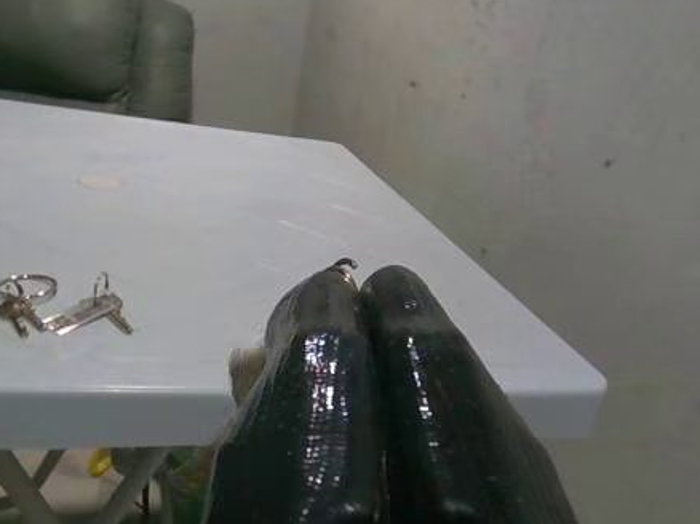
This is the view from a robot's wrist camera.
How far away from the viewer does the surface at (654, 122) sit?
The depth of the surface at (654, 122) is 67 cm.
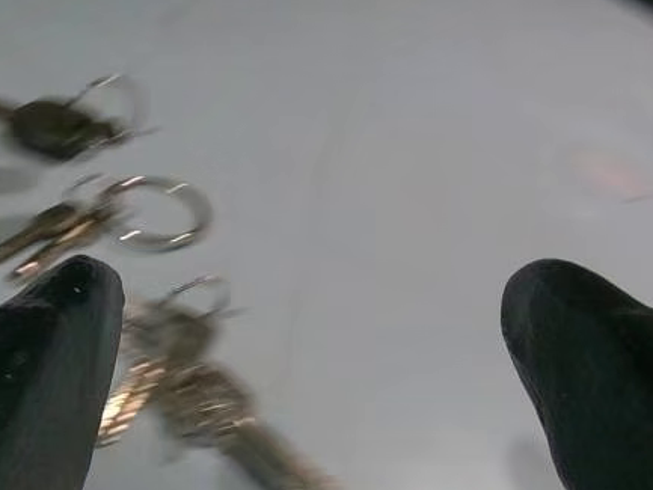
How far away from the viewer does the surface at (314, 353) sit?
The depth of the surface at (314, 353) is 20 cm.
